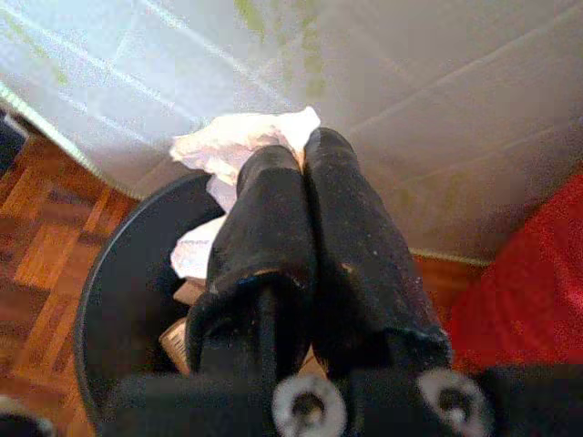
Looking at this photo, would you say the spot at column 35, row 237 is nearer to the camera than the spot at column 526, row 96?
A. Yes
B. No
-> B
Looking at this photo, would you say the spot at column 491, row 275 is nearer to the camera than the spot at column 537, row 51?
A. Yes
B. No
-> B
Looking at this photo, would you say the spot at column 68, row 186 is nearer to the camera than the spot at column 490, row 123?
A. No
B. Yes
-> A
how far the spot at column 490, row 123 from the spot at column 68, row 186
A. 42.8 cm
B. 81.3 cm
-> B
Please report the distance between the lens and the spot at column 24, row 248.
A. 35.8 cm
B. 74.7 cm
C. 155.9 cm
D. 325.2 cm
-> B
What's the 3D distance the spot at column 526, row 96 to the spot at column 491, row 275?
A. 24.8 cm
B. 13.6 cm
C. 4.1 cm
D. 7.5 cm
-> A
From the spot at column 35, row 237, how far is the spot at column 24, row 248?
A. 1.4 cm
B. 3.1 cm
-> B
